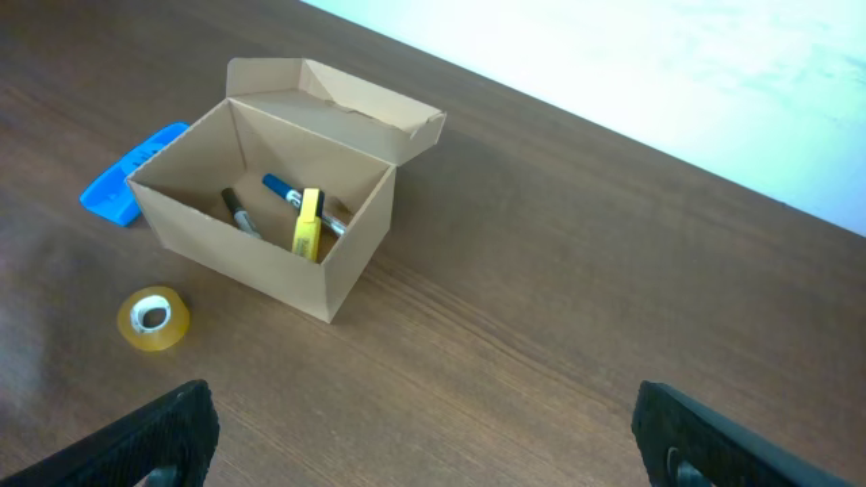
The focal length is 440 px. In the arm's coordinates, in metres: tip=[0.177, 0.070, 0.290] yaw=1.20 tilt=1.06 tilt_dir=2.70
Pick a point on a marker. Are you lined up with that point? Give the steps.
Marker: pixel (238, 214)
Going straight down, the gripper lands: below the image
Offset right in the image ≈ -0.170 m
Offset up in the image ≈ 0.271 m
Image right, in the arm's axes = (cos(yaw), sin(yaw)) = (cos(1.20), sin(1.20)) = (0.362, 0.932)
Image up, in the arm's axes = (-sin(yaw), cos(yaw)) = (-0.932, 0.362)
Move = offset right × image right + offset up × image up = -0.170 × (0.362, 0.932) + 0.271 × (-0.932, 0.362) = (-0.314, -0.060) m
Target = tip + move = (0.177, 0.070) + (-0.314, -0.060) = (-0.137, 0.010) m
Distance to move = √((-0.314)² + (-0.060)²) = 0.320 m
Lined up (within 0.02 m)? 0.320 ≥ 0.02, so no
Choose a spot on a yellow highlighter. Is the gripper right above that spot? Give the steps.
Yellow highlighter: pixel (307, 227)
Going straight down, the gripper lands: below the image
Offset right in the image ≈ -0.091 m
Offset up in the image ≈ 0.247 m
Image right, in the arm's axes = (cos(yaw), sin(yaw)) = (cos(1.20), sin(1.20)) = (0.362, 0.932)
Image up, in the arm's axes = (-sin(yaw), cos(yaw)) = (-0.932, 0.362)
Move = offset right × image right + offset up × image up = -0.091 × (0.362, 0.932) + 0.247 × (-0.932, 0.362) = (-0.263, 0.005) m
Target = tip + move = (0.177, 0.070) + (-0.263, 0.005) = (-0.086, 0.075) m
Distance to move = √((-0.263)² + 0.005²) = 0.263 m
Lined up (within 0.02 m)? 0.263 ≥ 0.02, so no
